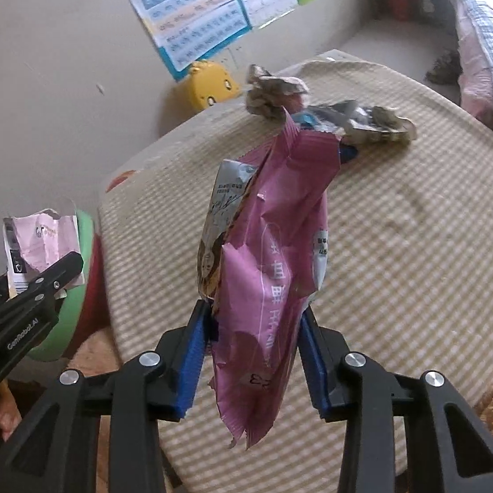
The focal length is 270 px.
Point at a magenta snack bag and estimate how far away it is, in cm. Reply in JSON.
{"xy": [272, 261], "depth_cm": 10.0}
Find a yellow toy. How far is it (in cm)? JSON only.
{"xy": [208, 83], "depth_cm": 67.1}
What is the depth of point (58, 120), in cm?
45.4
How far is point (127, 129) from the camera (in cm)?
61.7
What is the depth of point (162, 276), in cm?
28.5
